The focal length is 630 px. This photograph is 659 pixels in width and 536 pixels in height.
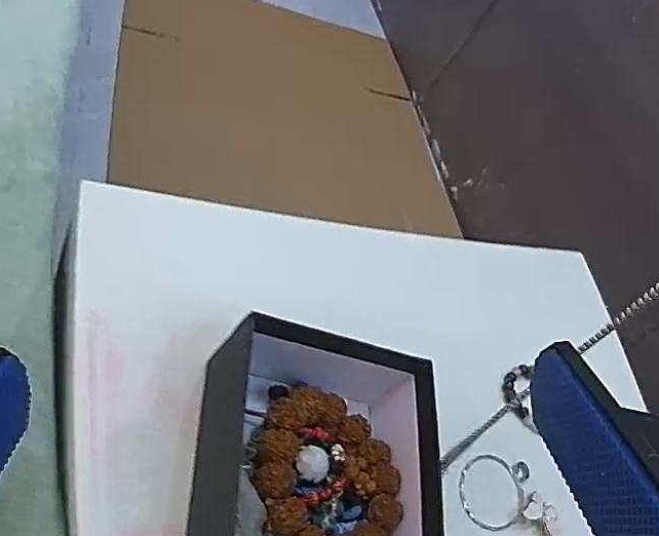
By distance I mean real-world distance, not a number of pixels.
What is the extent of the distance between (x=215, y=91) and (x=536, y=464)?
94.7 centimetres

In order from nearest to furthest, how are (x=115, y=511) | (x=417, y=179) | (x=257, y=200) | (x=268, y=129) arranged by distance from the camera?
(x=115, y=511)
(x=257, y=200)
(x=268, y=129)
(x=417, y=179)

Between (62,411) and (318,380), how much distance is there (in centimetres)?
13.5

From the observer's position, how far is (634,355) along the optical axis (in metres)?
0.88

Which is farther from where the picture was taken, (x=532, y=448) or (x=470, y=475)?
(x=532, y=448)

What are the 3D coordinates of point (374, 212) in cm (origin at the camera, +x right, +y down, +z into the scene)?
(8.3, -10.3, 117.0)

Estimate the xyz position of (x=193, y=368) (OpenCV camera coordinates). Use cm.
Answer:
(-7.1, 5.4, 32.8)

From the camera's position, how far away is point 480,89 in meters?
1.24

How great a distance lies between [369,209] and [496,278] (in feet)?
2.26

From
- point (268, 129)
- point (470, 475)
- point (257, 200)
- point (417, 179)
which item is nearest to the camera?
point (470, 475)

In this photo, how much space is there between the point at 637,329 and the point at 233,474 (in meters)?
0.81

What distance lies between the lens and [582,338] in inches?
19.81

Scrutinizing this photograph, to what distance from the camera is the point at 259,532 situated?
11.11 inches

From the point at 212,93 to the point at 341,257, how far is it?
82.0 centimetres

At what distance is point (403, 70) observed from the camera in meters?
1.49

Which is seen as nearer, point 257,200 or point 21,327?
point 21,327

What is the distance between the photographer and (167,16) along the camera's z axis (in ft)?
3.98

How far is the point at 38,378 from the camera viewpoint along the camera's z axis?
28.8 cm

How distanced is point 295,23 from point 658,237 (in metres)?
0.97

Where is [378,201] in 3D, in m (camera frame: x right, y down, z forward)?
(0.093, -0.124, 1.190)

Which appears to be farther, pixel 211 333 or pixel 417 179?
pixel 417 179

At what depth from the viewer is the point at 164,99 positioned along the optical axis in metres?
1.08

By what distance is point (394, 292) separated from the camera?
433mm
